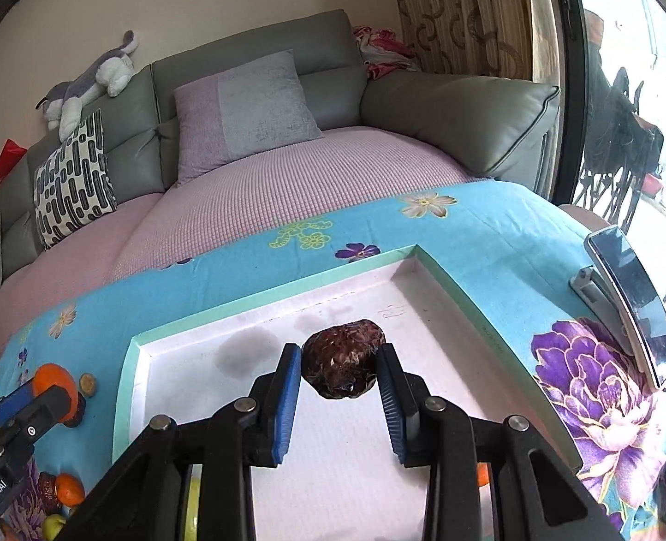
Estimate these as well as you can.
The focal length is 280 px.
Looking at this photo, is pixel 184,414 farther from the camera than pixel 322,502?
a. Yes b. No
a.
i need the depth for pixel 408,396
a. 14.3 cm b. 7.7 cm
b.
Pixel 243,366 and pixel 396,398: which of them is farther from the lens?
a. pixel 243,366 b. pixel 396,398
a.
